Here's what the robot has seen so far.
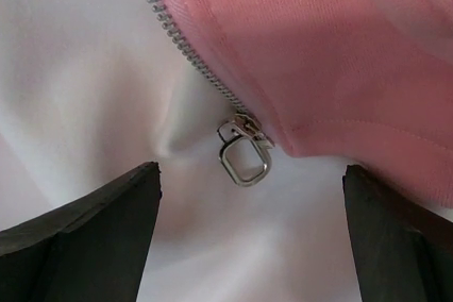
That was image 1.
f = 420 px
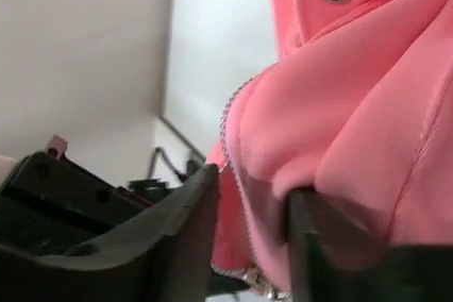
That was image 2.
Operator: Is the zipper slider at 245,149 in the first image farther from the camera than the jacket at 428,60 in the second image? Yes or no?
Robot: Yes.
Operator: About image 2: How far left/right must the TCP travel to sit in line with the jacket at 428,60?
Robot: 56 millimeters right.
